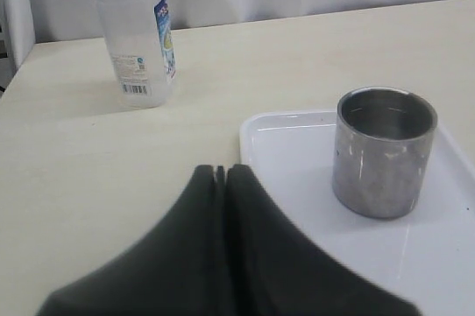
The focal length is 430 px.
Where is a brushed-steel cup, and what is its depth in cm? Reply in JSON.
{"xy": [384, 151], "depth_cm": 30.4}
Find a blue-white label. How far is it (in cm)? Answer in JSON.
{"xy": [164, 32], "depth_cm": 46.5}
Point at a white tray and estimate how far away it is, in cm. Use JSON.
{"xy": [441, 262], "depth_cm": 30.5}
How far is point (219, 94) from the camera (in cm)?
51.4
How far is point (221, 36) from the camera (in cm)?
65.0
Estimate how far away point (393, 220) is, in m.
0.34
